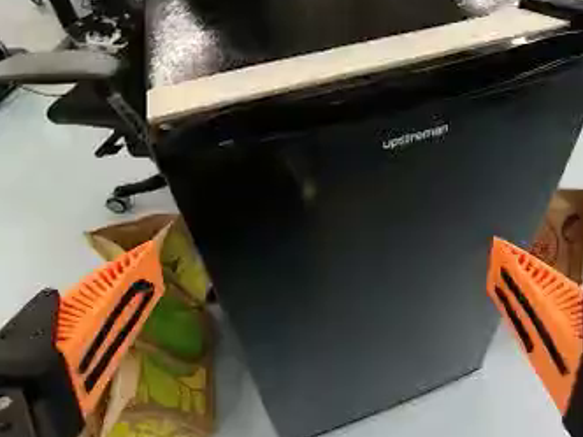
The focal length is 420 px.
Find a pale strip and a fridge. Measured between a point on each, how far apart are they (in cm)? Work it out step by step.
Pale strip: at (348, 64), depth ≈ 39.4 cm
Fridge: at (355, 250), depth ≈ 49.4 cm
Gap in the image plane ≈ 19.7 cm
Depth gap = 49.4 - 39.4 = 10.0 cm
Distance = sqrt(gap in the image plane^2 + depth gap^2) = sqrt(19.7^2 + 10.0^2) = 22.1 cm
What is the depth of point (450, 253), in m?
0.57
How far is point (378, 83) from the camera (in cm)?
37.6
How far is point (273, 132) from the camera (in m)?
0.36
